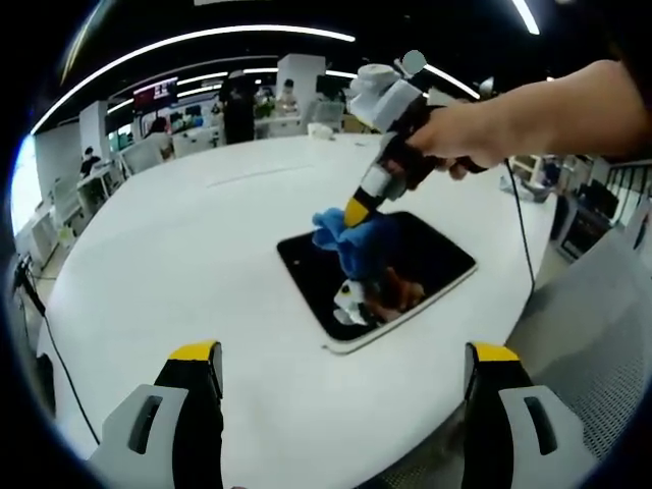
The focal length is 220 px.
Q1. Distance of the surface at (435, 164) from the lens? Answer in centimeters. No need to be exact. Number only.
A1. 21

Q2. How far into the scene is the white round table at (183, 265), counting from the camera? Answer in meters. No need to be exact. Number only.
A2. 0.23

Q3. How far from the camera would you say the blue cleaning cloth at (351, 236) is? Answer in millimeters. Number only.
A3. 241

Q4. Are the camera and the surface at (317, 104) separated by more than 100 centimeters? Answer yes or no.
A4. Yes.

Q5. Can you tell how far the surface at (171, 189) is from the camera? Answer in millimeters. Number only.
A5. 446

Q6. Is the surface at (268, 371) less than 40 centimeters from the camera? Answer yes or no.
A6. Yes.

